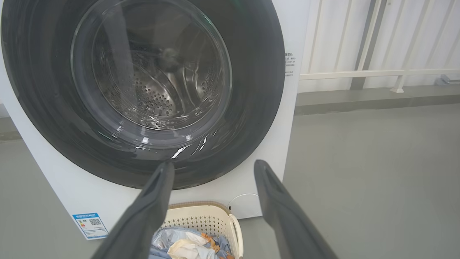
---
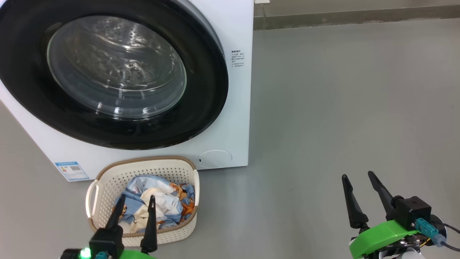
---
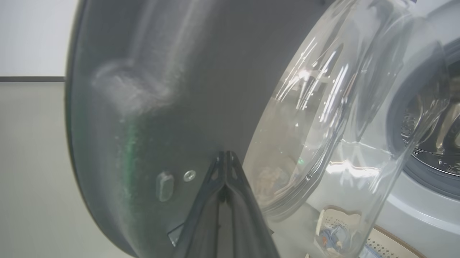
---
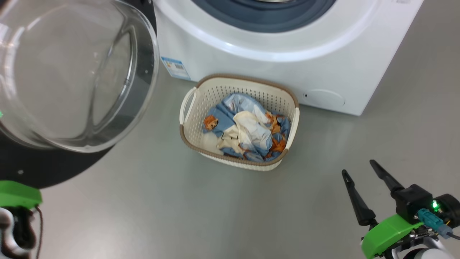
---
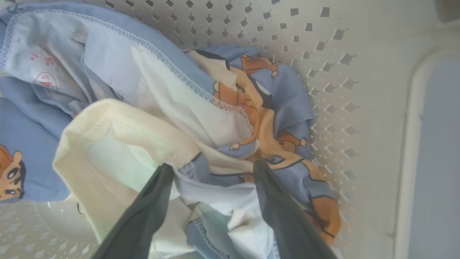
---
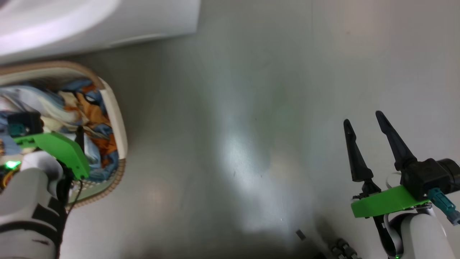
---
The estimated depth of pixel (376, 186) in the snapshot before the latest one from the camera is 20 cm.
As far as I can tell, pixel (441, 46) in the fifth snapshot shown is 19 cm from the camera.
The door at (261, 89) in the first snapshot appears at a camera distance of 38 cm.
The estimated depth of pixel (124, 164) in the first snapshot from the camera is 41 cm.
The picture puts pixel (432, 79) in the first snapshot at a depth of 149 cm.
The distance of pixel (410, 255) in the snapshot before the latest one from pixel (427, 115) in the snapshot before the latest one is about 15 cm.
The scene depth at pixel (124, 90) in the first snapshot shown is 42 cm.
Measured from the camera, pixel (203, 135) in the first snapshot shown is 45 cm away.
